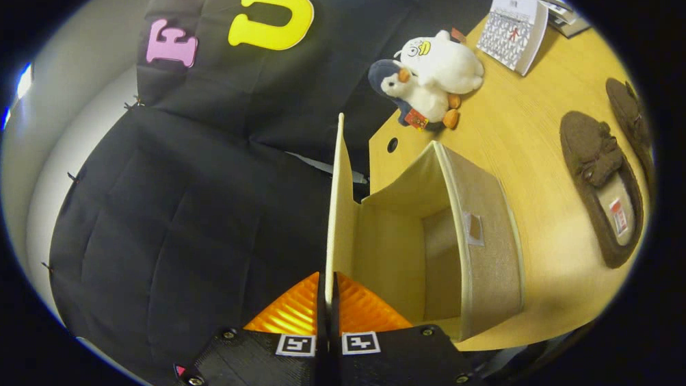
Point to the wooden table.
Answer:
[518,129]

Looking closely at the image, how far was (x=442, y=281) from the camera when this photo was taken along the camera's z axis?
0.35 metres

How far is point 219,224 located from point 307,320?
2.497 feet

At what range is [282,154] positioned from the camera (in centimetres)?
100.1

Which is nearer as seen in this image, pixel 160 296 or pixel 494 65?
pixel 494 65

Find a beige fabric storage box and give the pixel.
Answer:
[485, 246]

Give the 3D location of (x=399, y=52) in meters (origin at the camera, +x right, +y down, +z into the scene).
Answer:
(0.141, -0.379, 0.421)

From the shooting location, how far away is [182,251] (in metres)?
0.60

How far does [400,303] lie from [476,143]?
0.38 metres

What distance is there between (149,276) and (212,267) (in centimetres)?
24.4

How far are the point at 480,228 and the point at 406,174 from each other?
14.3cm

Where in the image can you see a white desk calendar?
(512,31)

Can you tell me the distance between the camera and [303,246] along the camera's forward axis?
2.836 feet

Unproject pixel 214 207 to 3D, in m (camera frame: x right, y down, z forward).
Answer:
(-0.473, 0.066, 0.733)

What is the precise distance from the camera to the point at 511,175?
0.992 ft

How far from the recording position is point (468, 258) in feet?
0.54

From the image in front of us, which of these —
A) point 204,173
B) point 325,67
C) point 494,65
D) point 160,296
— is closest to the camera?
point 494,65

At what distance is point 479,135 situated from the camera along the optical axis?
0.39m

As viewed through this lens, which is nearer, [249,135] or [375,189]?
[375,189]

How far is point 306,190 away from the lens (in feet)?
3.22
